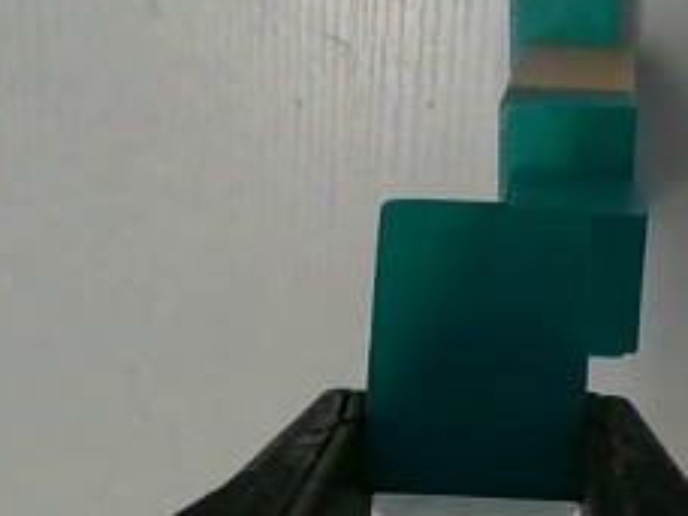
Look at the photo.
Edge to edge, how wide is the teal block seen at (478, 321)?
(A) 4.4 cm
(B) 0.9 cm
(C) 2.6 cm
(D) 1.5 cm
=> (C)
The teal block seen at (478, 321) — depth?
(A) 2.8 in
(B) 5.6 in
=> (B)
